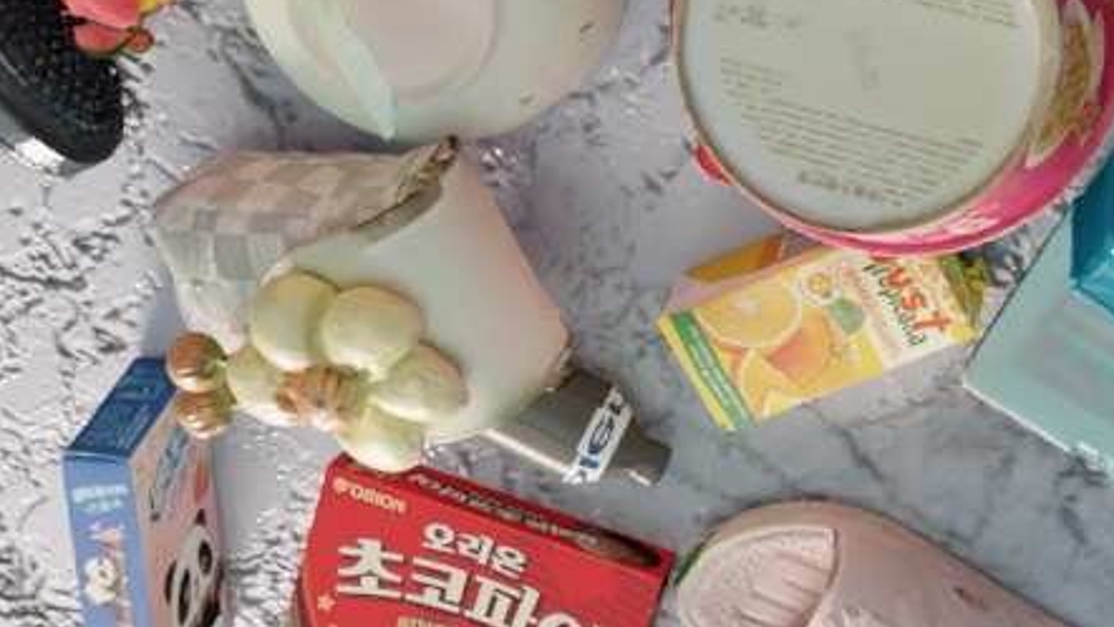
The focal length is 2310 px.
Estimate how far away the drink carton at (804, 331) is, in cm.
93.4
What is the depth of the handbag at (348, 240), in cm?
90.4
